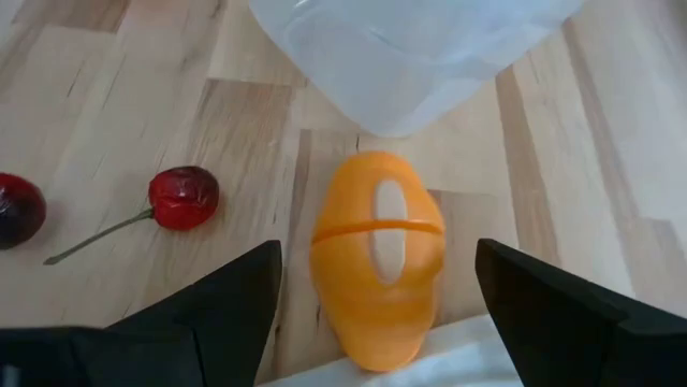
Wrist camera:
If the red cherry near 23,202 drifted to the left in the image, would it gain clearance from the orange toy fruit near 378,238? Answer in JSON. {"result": "yes"}
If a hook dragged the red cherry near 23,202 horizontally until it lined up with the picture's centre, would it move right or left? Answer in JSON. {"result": "right"}
